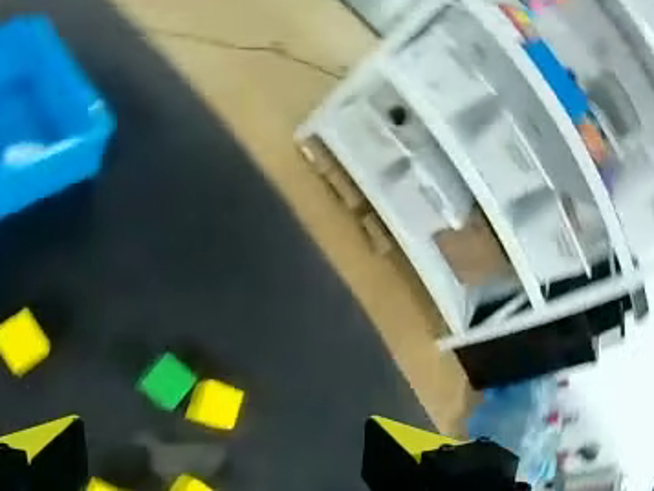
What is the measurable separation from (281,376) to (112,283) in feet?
0.540

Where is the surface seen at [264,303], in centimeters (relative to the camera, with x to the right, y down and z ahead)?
(-5.6, 5.2, 34.3)

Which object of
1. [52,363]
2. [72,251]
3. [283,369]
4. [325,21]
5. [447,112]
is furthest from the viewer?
[325,21]

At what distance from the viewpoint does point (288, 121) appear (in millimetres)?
1604

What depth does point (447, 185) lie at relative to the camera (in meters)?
1.407

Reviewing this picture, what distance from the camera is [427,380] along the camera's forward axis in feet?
5.009

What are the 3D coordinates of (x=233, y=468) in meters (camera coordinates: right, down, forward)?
(-0.068, 0.177, 0.265)

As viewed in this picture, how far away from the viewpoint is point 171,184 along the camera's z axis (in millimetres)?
332

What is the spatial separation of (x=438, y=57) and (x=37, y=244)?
4.246ft

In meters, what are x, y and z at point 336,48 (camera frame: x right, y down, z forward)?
(0.110, -1.199, 2.158)

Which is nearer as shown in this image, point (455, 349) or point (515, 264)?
point (515, 264)

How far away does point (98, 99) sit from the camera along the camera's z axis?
24.5 centimetres

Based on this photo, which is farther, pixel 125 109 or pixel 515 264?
pixel 515 264

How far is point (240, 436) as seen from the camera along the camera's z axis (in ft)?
0.919

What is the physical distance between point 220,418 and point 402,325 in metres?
1.359

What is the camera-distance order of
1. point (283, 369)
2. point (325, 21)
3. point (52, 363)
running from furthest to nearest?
point (325, 21) → point (283, 369) → point (52, 363)

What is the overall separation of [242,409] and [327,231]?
120.2 centimetres

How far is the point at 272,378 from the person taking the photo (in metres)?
0.319

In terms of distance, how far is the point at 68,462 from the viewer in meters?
0.066

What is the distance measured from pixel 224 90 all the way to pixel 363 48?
134.7 centimetres

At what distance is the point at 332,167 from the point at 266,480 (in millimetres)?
1424

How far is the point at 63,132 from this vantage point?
0.921 feet

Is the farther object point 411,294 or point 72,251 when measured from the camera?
point 411,294
